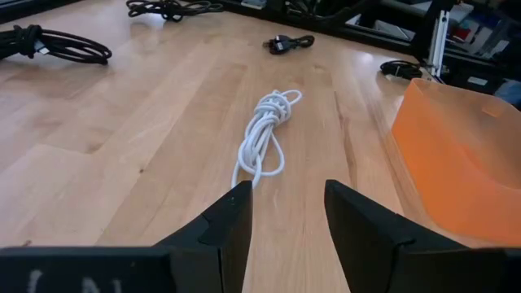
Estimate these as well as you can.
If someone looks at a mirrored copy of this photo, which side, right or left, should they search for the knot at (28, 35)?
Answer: right
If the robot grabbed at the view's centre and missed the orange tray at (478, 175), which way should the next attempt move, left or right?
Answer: right
